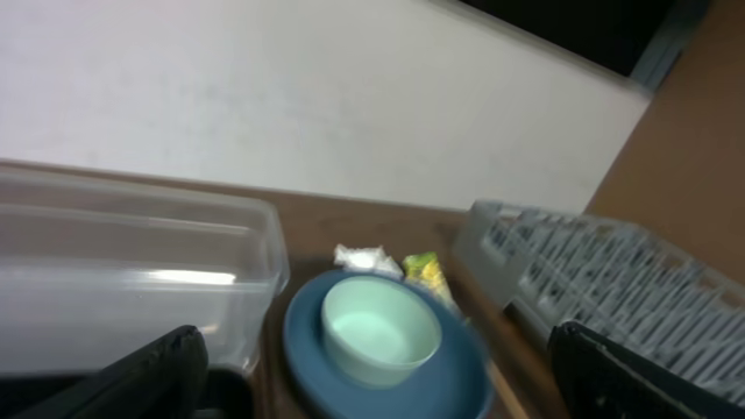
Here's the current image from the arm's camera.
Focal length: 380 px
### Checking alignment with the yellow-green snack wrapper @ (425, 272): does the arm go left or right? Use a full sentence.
From the hand's current position, the yellow-green snack wrapper @ (425, 272) is to the right.

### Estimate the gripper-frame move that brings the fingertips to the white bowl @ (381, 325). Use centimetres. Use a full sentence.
The fingertips will meet the white bowl @ (381, 325) after a gripper-frame move of 0.6 cm right, 23.1 cm down and 25.4 cm forward.

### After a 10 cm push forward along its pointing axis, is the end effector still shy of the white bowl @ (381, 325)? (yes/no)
Yes.

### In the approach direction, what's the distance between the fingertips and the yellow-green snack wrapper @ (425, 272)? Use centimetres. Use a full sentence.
In the pointing direction, the distance still to close between the jaws and the yellow-green snack wrapper @ (425, 272) is 36.2 cm.

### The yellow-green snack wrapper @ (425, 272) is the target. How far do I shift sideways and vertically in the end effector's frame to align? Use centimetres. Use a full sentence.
The in-plane displacement from the gripper axis to the yellow-green snack wrapper @ (425, 272) amounts to 6.9 cm right and 23.6 cm down.

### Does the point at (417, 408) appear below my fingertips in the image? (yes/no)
Yes.

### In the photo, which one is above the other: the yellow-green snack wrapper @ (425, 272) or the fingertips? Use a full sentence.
The yellow-green snack wrapper @ (425, 272) appears above the fingertips in the photo.

